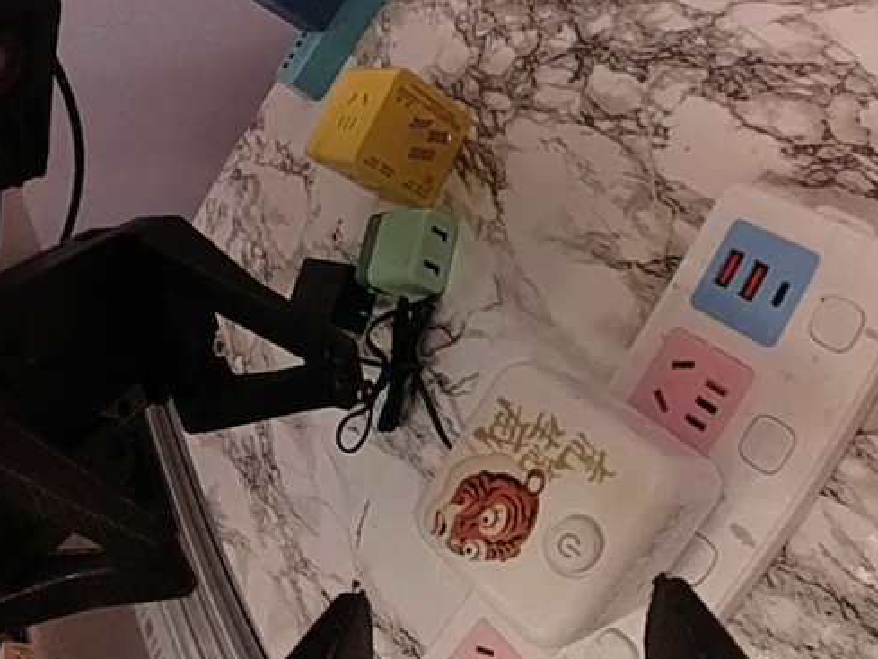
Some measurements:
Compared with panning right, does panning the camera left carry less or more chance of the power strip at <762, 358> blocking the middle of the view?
less
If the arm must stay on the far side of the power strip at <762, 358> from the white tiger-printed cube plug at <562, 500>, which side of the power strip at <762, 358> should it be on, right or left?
right
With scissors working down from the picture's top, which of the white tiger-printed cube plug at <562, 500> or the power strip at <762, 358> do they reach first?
the power strip
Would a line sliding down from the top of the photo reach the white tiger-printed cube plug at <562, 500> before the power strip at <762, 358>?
no
